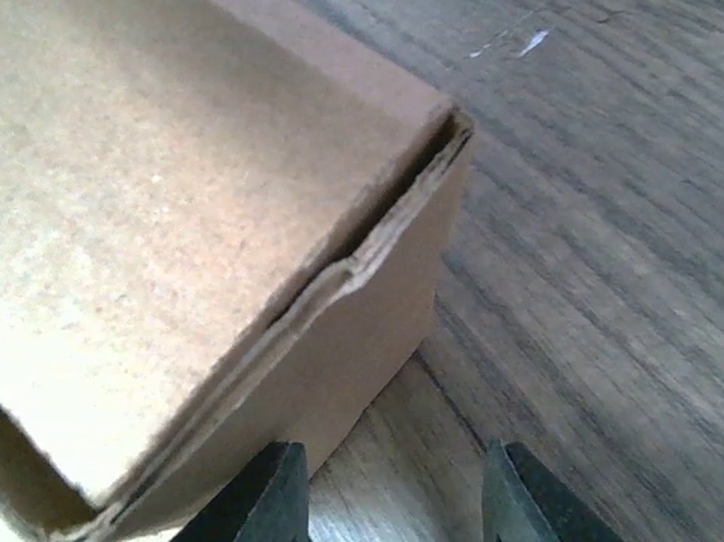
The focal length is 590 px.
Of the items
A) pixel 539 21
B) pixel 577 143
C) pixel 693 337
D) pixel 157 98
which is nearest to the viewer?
pixel 157 98

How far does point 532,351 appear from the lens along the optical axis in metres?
0.131

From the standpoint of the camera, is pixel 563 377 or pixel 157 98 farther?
pixel 563 377

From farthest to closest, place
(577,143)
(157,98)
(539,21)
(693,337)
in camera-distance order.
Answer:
(539,21)
(577,143)
(693,337)
(157,98)

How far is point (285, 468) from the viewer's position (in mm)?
85

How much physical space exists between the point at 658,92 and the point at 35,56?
0.144m

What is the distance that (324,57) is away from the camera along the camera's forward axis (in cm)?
6.1

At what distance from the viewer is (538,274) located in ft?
0.456

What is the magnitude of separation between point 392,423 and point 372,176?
0.091m

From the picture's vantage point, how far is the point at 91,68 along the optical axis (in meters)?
0.067

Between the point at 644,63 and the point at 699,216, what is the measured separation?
5.0 centimetres

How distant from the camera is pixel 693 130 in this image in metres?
0.142

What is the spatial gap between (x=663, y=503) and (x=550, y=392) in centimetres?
3.0

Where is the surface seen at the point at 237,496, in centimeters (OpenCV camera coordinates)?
(-1.5, 2.8, 7.3)

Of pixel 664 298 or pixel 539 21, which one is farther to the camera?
pixel 539 21

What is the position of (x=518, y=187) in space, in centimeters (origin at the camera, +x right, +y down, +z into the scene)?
(4.1, -2.2, 15.2)

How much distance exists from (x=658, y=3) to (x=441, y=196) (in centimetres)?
14.6

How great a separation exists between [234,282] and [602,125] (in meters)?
0.129

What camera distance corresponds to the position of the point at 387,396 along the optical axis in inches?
5.43

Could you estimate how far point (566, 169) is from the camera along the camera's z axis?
0.149m

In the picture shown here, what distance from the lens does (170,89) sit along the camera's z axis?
64mm

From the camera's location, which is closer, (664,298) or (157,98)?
(157,98)

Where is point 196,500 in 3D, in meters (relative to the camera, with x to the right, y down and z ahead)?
(-0.019, 0.027, 0.069)
